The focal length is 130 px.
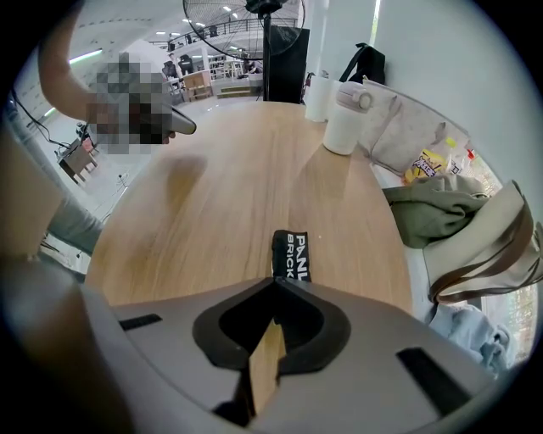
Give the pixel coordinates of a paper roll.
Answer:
(318,89)

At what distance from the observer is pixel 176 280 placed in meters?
0.109

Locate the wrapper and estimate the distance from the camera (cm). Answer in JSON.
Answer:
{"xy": [291, 252], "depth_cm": 12.9}

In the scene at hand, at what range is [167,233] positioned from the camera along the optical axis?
13.6cm

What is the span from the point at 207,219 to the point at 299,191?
12.7 cm

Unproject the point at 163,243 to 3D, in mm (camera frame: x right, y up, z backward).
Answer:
(-138, -35, -129)

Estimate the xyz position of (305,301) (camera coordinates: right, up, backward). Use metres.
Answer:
(0.019, -0.052, -0.069)

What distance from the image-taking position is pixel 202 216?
15.1 cm

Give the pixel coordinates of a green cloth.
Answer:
[433,208]

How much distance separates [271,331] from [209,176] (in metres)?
0.217

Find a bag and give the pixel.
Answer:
(483,253)

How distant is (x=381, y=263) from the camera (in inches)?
4.90

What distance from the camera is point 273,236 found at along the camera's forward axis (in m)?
0.140

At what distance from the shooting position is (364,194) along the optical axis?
18.0cm

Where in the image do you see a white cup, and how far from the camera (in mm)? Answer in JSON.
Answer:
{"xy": [345, 127], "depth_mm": 186}

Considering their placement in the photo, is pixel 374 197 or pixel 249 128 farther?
pixel 249 128

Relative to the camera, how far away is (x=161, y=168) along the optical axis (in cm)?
20.4

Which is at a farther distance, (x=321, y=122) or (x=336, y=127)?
(x=321, y=122)

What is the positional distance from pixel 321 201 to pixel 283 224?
65 mm

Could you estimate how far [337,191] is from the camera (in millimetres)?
179

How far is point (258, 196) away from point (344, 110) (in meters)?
0.206

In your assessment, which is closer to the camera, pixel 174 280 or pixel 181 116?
pixel 174 280
